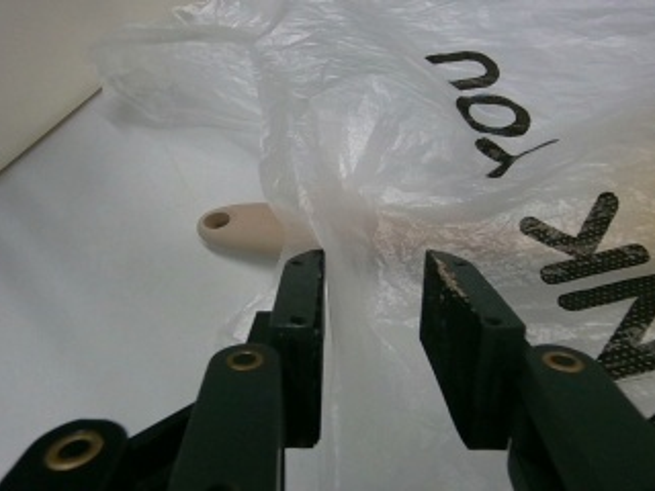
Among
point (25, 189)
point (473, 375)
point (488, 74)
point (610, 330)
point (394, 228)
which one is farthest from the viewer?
point (25, 189)

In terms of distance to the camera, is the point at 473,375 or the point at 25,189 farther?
the point at 25,189

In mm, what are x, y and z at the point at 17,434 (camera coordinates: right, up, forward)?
(-118, -72, 170)

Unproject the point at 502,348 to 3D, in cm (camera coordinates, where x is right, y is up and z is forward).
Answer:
(2.8, -1.6, 7.0)

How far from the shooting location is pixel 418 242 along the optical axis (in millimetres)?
168

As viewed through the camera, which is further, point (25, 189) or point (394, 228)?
point (25, 189)

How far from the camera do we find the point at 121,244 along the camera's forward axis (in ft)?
0.673

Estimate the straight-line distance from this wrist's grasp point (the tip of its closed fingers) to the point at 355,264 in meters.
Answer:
0.054

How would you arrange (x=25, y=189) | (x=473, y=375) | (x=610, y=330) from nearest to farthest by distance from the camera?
(x=473, y=375) → (x=610, y=330) → (x=25, y=189)

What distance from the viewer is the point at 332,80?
220mm

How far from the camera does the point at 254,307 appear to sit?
6.81 inches

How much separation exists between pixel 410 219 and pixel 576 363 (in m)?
0.110

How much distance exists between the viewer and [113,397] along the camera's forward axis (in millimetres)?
168

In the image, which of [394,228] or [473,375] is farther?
[394,228]

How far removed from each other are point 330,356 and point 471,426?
76mm

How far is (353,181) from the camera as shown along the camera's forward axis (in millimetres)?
186

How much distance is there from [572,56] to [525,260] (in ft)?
0.361

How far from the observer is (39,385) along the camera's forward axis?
17.8cm

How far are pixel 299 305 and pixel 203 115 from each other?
186 millimetres

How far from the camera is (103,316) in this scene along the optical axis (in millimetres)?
188

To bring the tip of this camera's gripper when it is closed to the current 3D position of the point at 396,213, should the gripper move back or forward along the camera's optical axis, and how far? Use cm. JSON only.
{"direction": "forward", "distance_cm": 6.4}

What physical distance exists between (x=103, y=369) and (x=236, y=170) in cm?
10.2

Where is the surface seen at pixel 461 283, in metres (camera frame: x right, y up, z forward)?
(0.026, -0.007, 0.085)

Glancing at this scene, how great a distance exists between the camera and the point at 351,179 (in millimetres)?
186

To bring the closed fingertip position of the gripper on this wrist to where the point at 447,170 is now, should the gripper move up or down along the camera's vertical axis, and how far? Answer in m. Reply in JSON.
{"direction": "up", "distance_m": 0.037}

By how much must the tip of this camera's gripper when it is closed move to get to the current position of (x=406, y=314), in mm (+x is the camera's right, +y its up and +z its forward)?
(17, -17, 42)

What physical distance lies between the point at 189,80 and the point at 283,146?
8.1 centimetres
